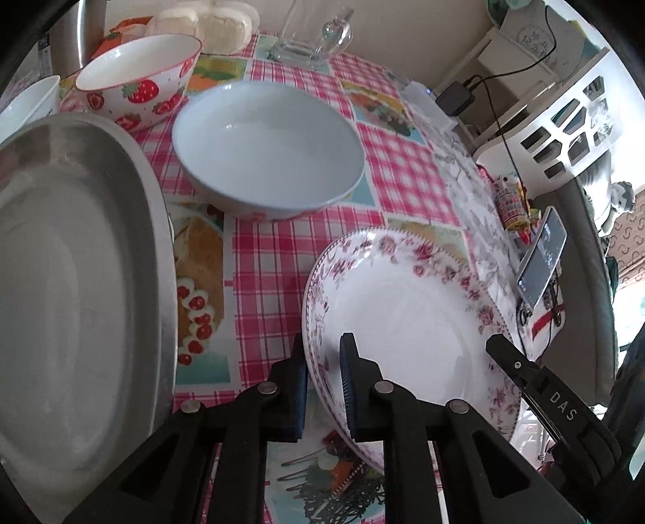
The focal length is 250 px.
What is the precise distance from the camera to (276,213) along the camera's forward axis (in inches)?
4.29

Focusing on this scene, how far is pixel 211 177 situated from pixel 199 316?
0.263 feet

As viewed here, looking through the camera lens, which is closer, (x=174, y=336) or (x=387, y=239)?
(x=174, y=336)

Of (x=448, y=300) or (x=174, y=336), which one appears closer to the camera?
(x=174, y=336)

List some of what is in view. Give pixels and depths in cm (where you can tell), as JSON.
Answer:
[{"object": "strawberry-print bowl", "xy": [141, 76]}, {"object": "glass", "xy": [315, 36]}, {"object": "large steel tray", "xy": [72, 282]}, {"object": "pale blue bowl", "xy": [265, 148], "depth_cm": 14.9}]

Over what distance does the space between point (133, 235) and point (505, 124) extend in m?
0.599

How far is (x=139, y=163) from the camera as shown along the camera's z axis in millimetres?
82

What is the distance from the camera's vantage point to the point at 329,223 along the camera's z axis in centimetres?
18.1

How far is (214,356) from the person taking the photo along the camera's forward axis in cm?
12.4

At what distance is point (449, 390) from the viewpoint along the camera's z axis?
0.511 feet

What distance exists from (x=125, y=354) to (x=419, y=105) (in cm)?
51.7

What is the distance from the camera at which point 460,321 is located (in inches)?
7.16

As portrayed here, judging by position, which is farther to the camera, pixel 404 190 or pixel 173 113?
pixel 404 190

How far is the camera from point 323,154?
0.153m

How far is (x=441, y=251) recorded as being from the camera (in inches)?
7.19

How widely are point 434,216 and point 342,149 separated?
0.142 metres

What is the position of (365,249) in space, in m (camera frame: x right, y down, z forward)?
(0.029, -0.018, 0.161)

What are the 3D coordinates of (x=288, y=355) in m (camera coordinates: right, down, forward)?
(-0.019, 0.046, 0.140)
